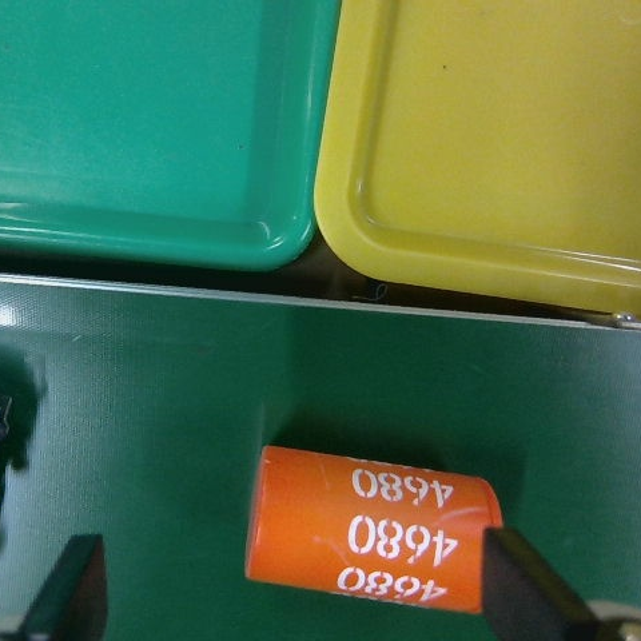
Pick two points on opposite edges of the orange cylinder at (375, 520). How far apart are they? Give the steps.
Real size ≈ 4.5 cm
Opposite edges: (364, 597), (384, 464)
Size in the image = sqrt((384 - 364)^2 + (597 - 464)^2) = 134 px
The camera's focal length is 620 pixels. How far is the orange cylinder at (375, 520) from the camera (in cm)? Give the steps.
Depth = focal length * real size / size in the image = 620 * 4.5 / 134 = 20.8 cm
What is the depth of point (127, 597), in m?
0.244
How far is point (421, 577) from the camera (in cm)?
20.3
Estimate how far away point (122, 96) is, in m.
0.285
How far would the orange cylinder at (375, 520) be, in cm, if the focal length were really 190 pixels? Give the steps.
Depth = focal length * real size / size in the image = 190 * 4.5 / 134 = 6.4 cm
